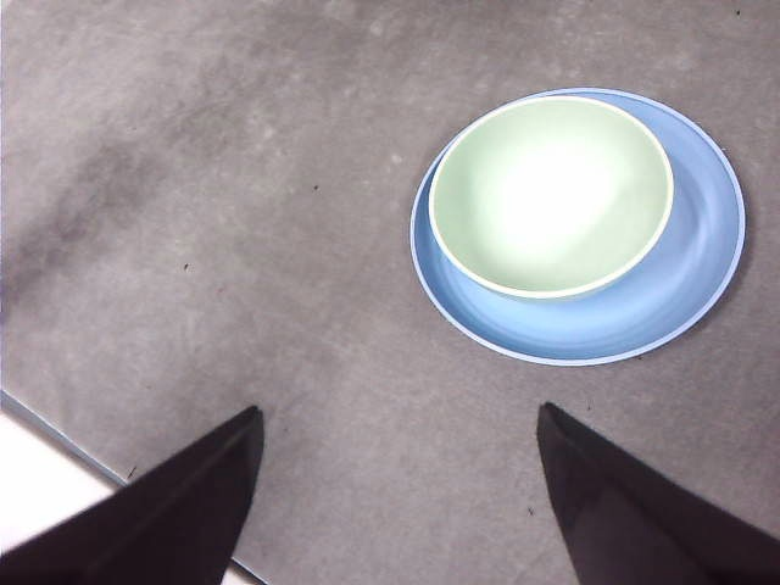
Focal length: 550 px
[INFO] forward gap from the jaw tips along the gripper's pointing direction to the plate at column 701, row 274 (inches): 8.0
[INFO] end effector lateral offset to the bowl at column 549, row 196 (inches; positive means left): -4.1
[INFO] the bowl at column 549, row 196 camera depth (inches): 15.2
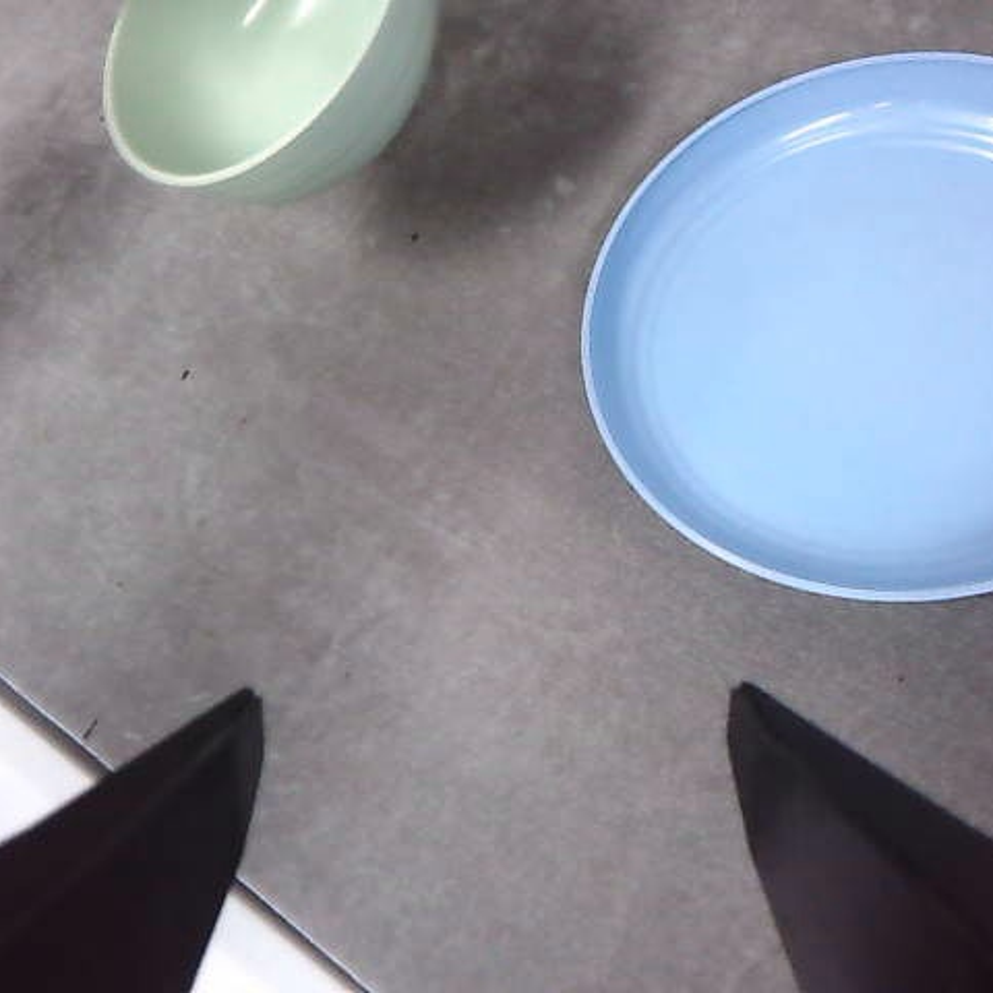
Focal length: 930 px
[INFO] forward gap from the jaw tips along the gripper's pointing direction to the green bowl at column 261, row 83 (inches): 13.0
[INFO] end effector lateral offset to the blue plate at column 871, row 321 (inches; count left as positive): -5.2
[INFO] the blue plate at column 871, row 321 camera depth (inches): 12.9
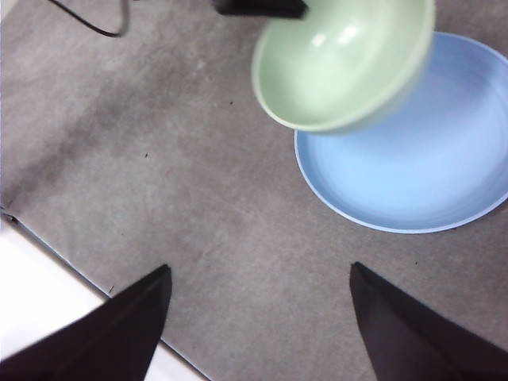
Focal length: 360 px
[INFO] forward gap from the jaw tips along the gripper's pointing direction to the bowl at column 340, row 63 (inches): 8.6
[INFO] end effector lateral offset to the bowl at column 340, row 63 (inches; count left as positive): -2.7
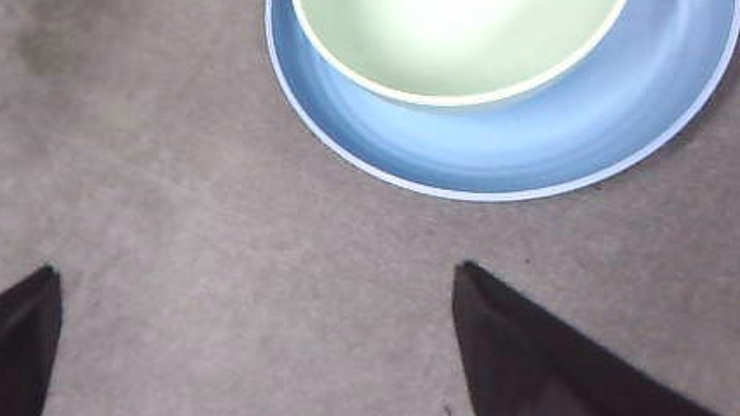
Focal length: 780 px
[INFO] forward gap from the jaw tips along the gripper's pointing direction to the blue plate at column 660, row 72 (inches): 8.2
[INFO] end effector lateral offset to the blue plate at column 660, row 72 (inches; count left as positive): -6.7
